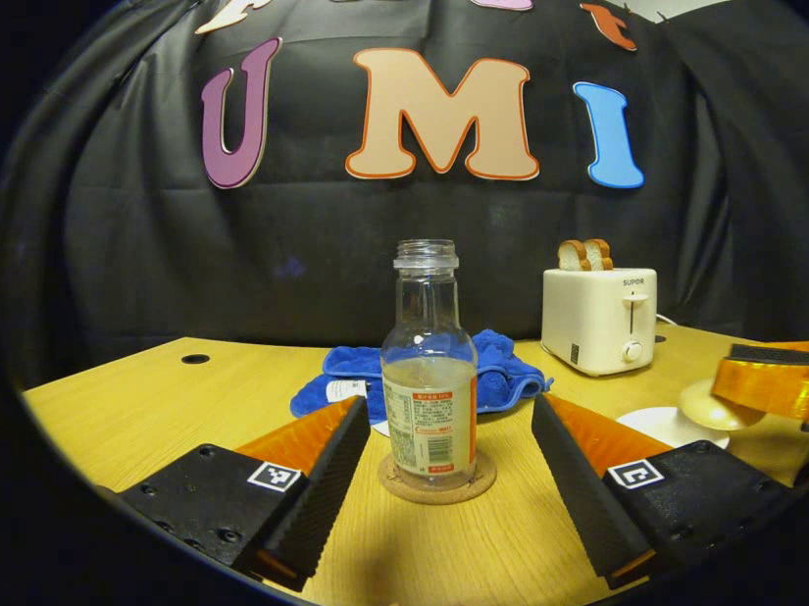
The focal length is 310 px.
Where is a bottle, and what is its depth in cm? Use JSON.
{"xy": [426, 350], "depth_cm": 15.9}
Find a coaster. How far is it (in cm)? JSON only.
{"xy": [456, 495], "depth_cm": 15.3}
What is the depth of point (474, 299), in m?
0.540
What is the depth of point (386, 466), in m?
0.185
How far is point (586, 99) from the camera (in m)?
0.549
